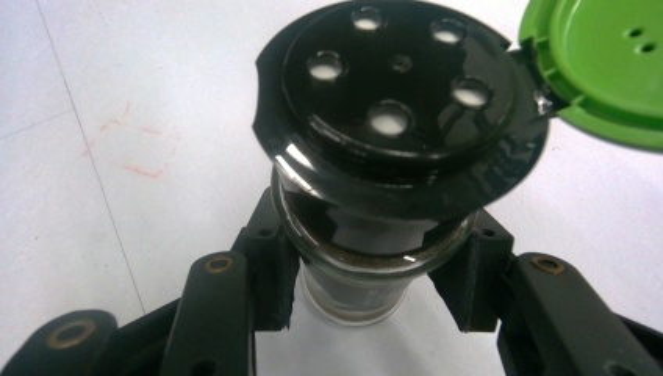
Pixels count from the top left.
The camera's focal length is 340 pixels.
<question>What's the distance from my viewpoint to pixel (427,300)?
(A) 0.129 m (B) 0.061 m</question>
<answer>A</answer>
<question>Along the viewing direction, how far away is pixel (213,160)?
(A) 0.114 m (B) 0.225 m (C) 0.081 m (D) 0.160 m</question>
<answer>D</answer>
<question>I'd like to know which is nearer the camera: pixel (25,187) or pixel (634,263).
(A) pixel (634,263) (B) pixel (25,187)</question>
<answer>A</answer>
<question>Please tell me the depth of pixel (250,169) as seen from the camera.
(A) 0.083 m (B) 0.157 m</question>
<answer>B</answer>
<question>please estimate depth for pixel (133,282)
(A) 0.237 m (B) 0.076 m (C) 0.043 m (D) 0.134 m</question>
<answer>D</answer>
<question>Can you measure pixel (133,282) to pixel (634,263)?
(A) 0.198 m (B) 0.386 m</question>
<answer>A</answer>
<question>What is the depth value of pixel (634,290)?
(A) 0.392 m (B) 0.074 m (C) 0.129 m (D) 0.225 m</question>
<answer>C</answer>
